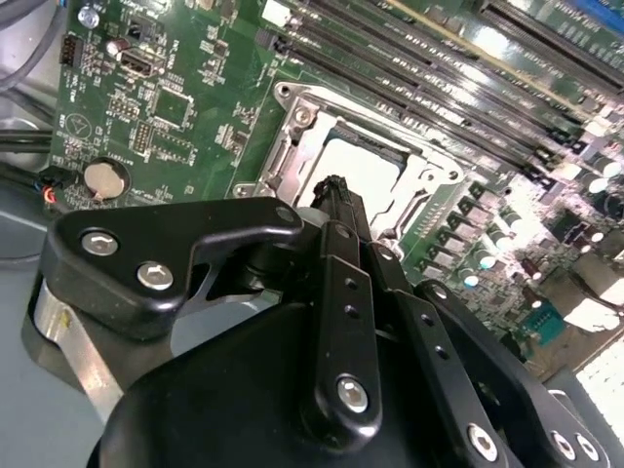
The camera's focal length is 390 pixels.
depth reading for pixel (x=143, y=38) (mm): 164
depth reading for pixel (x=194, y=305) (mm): 97
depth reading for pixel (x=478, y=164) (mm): 194
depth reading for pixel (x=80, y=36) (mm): 167
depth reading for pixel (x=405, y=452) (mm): 67
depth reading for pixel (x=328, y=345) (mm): 72
